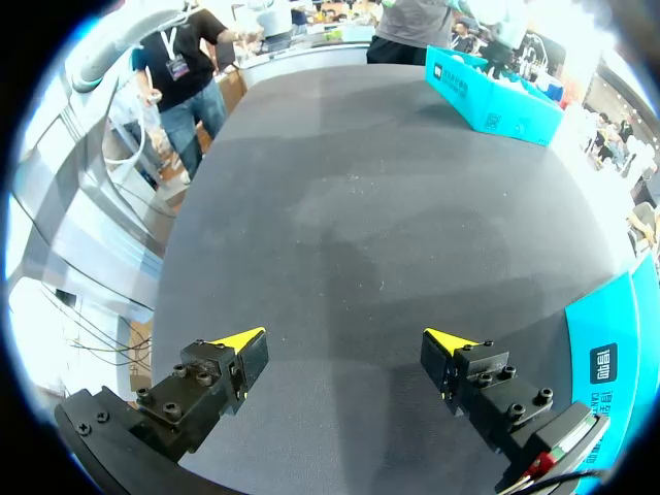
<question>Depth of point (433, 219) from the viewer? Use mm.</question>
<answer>278 mm, roughly.</answer>
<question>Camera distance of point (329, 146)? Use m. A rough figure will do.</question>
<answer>Looks like 0.36 m.</answer>
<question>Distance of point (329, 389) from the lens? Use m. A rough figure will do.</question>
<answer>The depth is 0.20 m.</answer>
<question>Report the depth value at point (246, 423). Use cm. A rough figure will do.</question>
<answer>Roughly 18 cm from the viewpoint.</answer>
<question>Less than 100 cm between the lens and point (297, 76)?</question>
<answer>Yes</answer>
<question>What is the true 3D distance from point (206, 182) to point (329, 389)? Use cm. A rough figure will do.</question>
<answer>About 43 cm apart.</answer>
